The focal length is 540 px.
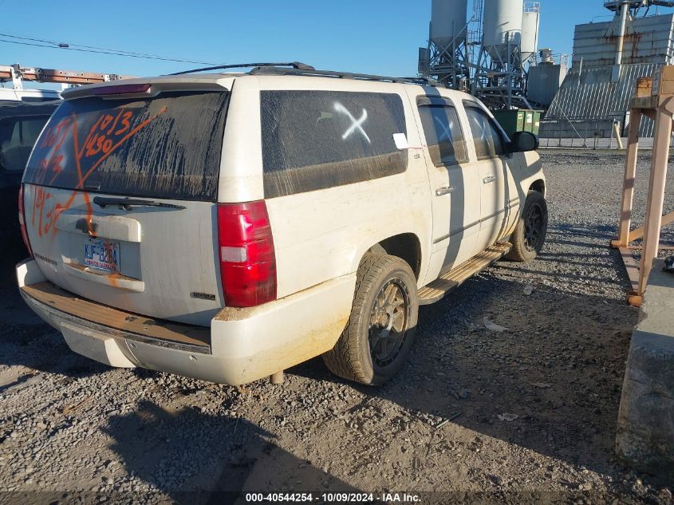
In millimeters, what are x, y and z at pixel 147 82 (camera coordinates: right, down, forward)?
(-1043, -933, 2986)

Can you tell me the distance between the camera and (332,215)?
311 centimetres

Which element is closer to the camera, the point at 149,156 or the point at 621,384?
the point at 149,156

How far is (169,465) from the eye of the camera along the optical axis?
2943mm

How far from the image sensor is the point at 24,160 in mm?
5578

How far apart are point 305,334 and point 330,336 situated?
25 centimetres

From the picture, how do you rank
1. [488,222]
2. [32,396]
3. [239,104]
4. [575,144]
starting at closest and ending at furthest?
[239,104], [32,396], [488,222], [575,144]

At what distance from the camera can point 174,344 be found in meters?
2.80

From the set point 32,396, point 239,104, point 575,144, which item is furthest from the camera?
point 575,144

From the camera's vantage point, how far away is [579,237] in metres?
7.83

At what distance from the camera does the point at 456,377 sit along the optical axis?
3873 millimetres

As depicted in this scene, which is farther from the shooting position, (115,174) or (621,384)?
(621,384)

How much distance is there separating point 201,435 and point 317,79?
2.28 metres

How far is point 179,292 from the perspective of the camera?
9.34ft

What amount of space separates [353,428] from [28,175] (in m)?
2.68

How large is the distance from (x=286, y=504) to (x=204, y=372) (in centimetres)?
77

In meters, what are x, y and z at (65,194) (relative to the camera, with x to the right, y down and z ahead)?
(-1.61, -0.34, 3.22)

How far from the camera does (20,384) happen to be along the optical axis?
3.85 metres

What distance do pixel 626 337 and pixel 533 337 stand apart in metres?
0.74

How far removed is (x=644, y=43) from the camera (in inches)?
1566

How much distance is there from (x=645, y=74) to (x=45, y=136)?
40.4 m

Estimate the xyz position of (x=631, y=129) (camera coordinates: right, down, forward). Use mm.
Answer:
(3607, -1505, 6660)

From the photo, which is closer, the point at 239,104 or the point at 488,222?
the point at 239,104
